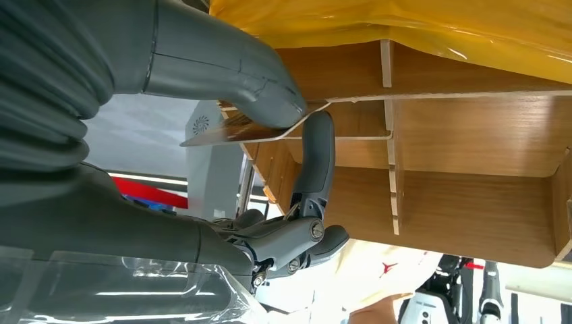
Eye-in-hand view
What's the camera depth reading for the point at <538, 187>?
A. 197 mm B. 107 mm C. 32 mm D. 58 mm
A
What's the camera depth reading for the point at <378, 133>?
A. 153 mm B. 376 mm C. 240 mm D. 589 mm
A
What's the camera depth reading for the point at <368, 167>?
A. 477 mm B. 252 mm
B
